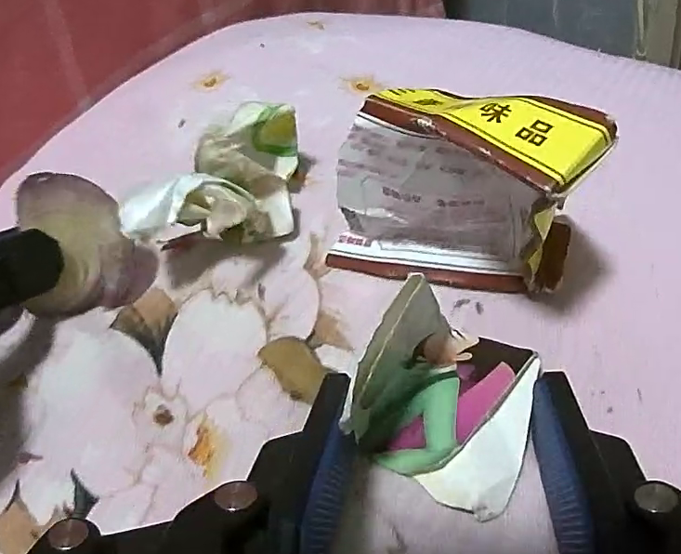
> In terms of distance from the camera, by what margin does the spot at <77, 255> exceed the spot at <72, 507>?
3.9 cm
> In terms of distance from the camera, by what margin does the spot at <320, 34> exceed the spot at <314, 298>?
8.5 cm
> In terms of distance from the camera, by what margin does the spot at <187, 162> exceed the spot at <373, 502>?
9.3 cm
> Could you tell me how far apart the spot at <77, 255> and the spot at <314, 298> really are?
7.5 cm
> Would the spot at <294, 178> be more than 10 cm from the camera in this shot? Reply YES or NO.
YES
> Estimate the real-world distance between the spot at <72, 507> and the spot at <187, 162>.
13.0 cm
